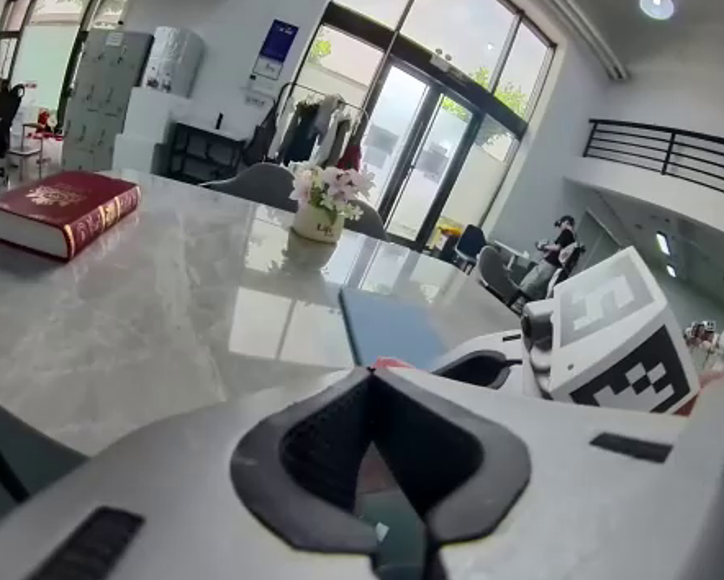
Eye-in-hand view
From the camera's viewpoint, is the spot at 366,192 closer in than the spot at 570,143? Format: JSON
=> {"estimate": true}
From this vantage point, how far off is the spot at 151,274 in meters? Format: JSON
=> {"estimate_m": 0.258}
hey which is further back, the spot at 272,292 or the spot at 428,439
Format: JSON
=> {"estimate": "spot at 272,292"}
